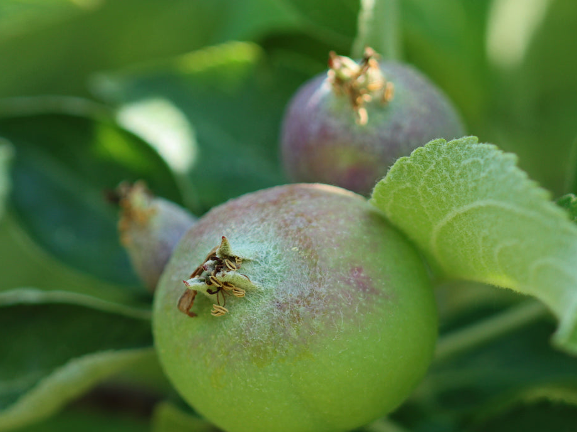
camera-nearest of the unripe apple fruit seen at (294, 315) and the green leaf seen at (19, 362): the unripe apple fruit
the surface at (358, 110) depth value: 15 cm
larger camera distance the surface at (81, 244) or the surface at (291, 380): the surface at (81, 244)
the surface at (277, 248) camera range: 13 cm
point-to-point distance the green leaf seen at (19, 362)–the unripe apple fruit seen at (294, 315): 5 cm
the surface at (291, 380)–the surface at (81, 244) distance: 6 cm
